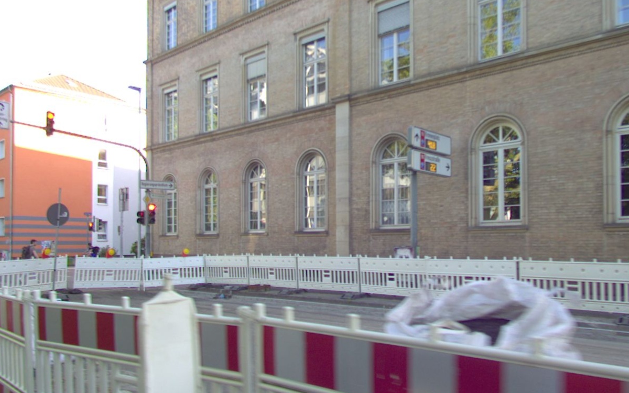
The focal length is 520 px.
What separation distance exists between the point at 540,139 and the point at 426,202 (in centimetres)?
340

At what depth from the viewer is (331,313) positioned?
12.1m

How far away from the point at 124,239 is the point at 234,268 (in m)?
28.1

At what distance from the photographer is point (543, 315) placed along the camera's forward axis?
10.0 meters

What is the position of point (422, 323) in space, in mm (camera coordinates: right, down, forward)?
(2216, 2507, 10523)

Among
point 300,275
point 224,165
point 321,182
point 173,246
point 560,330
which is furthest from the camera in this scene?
point 173,246

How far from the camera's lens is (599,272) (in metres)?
9.81

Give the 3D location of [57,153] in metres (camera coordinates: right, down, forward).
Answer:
(-18.86, -3.06, 38.80)

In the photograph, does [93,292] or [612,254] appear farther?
[93,292]

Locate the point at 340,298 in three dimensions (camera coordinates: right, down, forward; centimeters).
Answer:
(69, 261, 1359)

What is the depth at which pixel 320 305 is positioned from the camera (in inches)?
526

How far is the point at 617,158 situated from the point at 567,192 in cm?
122

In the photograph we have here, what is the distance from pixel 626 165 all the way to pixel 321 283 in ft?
26.0

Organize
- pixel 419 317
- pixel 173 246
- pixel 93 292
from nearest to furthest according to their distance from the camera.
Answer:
1. pixel 419 317
2. pixel 93 292
3. pixel 173 246

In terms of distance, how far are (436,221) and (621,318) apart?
569 centimetres

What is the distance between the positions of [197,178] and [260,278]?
26.6 feet

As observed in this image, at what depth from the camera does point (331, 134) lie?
58.4 feet

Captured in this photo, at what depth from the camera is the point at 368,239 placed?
16.1 m

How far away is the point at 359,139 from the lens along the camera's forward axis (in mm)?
16528

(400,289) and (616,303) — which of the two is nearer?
(616,303)

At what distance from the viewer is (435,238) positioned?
14511mm

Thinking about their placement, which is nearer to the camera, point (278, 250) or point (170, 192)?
point (278, 250)

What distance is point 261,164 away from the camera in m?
20.1
